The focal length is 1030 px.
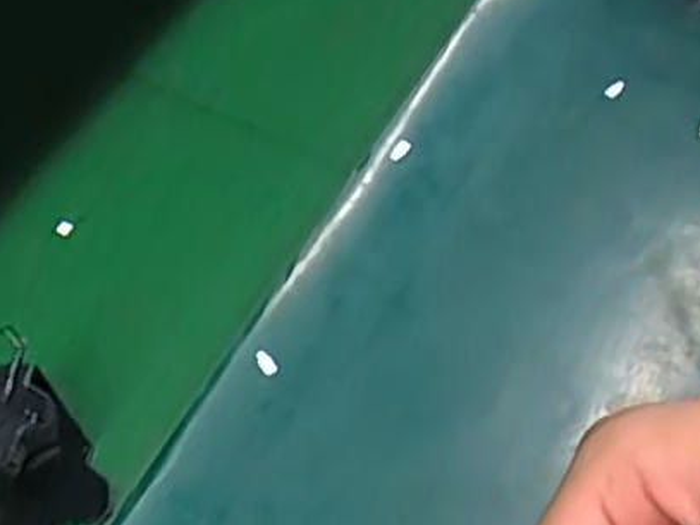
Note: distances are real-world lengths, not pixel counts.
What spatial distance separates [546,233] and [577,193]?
0.025m

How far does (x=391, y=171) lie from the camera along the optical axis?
0.463 metres

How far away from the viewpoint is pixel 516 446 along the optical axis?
1.283 feet

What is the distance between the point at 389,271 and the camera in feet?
1.422

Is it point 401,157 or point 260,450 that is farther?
point 401,157

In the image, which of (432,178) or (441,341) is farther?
(432,178)

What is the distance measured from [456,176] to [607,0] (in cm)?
12.5

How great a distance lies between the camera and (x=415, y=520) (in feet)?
1.239

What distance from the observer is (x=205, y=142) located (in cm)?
50.0

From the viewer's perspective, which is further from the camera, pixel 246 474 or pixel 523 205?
pixel 523 205

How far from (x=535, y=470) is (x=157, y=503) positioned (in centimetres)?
14.3

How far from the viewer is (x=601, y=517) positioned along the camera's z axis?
26.7 cm

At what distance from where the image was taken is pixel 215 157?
0.498 meters

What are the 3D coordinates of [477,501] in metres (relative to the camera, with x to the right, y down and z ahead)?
(0.048, 0.091, 0.380)

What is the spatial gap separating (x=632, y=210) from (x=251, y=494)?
0.210 metres

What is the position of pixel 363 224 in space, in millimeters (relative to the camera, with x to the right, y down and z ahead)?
(6, -16, 444)

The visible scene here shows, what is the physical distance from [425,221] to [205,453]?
13.8cm

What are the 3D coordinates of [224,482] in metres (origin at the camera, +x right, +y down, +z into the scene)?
(-0.047, 0.083, 0.386)

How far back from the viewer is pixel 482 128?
1.571 feet

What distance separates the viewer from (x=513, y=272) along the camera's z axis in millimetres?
439

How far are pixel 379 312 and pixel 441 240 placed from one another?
1.84 inches
